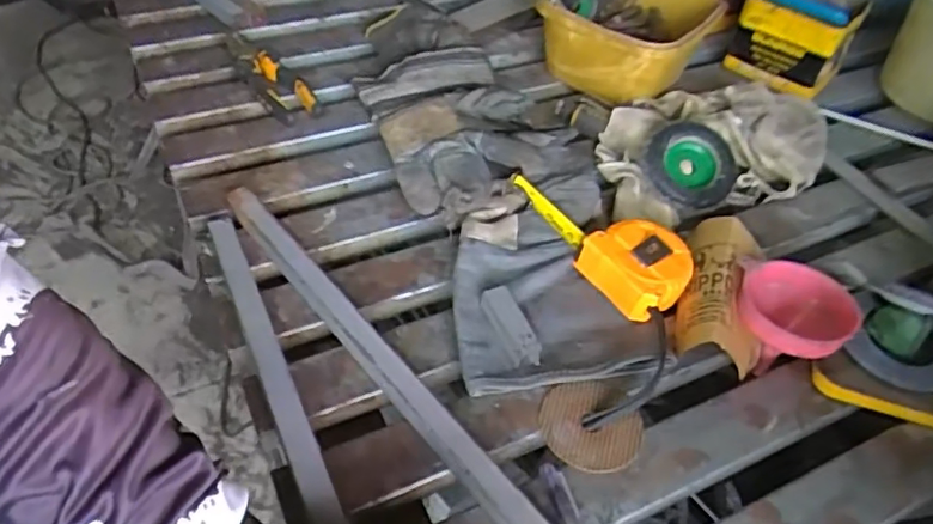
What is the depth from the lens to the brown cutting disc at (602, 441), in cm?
49.0
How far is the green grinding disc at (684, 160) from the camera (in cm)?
66.8
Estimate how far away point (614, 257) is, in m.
0.576
